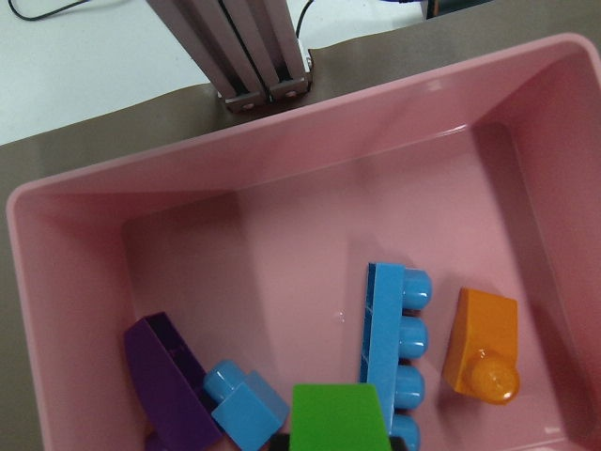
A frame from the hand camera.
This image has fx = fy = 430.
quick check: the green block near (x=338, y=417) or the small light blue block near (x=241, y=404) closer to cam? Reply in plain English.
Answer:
The green block is closer.
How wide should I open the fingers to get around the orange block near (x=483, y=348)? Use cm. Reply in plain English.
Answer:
Maybe 4.2 centimetres.
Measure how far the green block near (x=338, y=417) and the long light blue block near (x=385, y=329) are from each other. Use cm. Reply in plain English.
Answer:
roughly 14.7 centimetres
